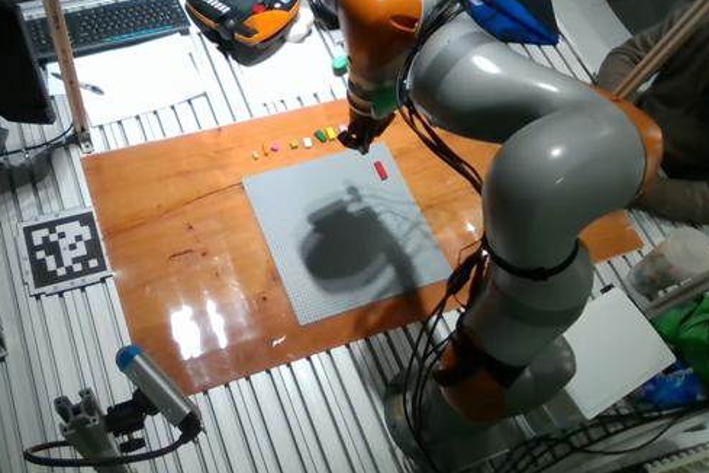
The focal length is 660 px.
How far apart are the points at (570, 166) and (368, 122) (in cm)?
53.7
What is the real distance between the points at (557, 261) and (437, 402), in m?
0.326
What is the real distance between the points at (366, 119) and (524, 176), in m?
0.513
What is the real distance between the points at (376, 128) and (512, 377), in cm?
54.8
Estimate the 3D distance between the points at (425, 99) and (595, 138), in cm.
23.4
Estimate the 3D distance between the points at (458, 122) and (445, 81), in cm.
5.5
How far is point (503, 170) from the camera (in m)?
0.736
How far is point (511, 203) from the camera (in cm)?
73.0
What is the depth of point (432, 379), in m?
1.000
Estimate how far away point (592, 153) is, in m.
0.708
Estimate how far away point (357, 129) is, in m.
1.243
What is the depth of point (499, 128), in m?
0.844
